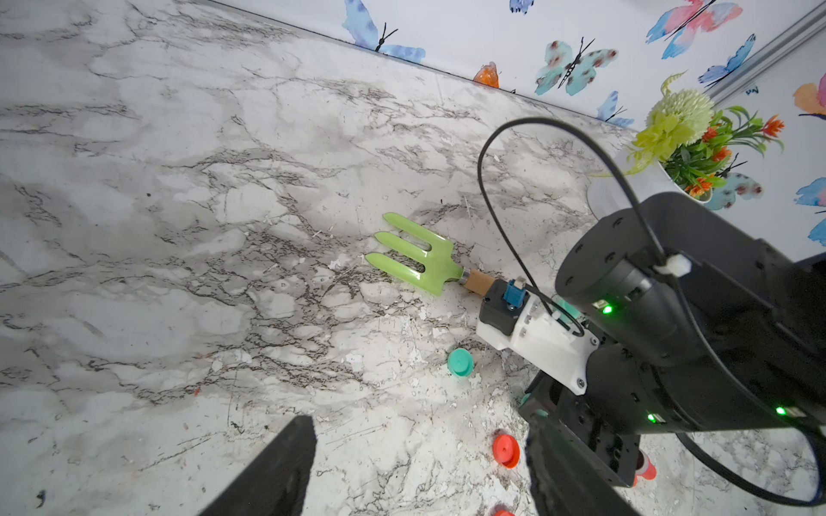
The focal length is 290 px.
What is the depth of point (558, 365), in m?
0.204
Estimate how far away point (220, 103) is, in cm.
30.1
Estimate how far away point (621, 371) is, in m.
0.173
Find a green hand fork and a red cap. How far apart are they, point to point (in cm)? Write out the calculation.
Green hand fork: at (443, 271), depth ~ 32.3 cm
Red cap: at (506, 446), depth ~ 28.4 cm
Offset in the image plane ~ 17.0 cm
Depth offset = 32.3 - 28.4 = 3.9 cm
Total distance = sqrt(offset in the image plane**2 + depth offset**2) = sqrt(17.0**2 + 3.9**2) = 17.4 cm
